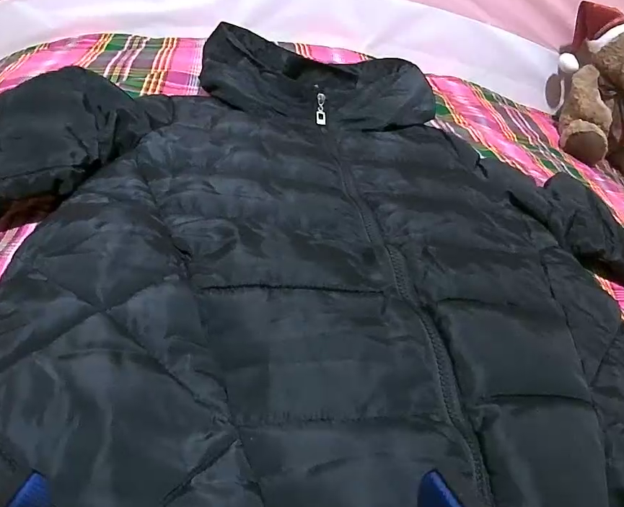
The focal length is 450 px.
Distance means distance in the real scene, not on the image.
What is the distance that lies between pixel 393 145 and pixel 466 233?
0.562 ft

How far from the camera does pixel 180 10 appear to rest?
2.740ft

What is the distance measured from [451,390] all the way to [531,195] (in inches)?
13.39

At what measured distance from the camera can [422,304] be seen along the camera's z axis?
27.0 cm

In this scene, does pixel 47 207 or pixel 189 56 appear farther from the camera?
pixel 189 56

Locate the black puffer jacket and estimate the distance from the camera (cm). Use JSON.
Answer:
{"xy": [296, 308], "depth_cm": 24.6}

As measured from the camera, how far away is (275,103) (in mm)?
509

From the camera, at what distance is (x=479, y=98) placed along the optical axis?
36.70 inches

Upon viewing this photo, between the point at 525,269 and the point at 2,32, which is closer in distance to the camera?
the point at 525,269

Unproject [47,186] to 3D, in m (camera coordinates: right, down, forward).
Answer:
(-0.197, -0.060, 0.296)

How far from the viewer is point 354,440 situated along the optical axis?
0.19 meters

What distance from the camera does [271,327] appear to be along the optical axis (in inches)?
9.17

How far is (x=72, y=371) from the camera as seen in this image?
174 mm

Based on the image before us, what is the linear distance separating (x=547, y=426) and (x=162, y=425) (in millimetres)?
203

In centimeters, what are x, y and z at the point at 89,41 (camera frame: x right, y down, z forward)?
(-43.0, -47.0, 77.1)

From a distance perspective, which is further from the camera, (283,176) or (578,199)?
(578,199)

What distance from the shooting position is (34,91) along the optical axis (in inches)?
13.51

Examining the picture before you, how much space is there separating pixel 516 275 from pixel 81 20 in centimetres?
96.8
